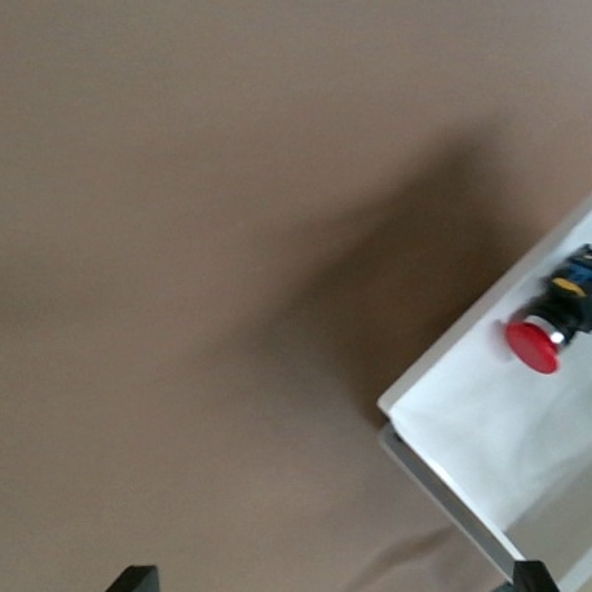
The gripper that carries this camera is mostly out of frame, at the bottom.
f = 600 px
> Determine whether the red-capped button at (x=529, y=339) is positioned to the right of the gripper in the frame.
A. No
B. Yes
B.
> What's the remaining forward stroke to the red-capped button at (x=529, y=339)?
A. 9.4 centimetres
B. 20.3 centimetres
B.
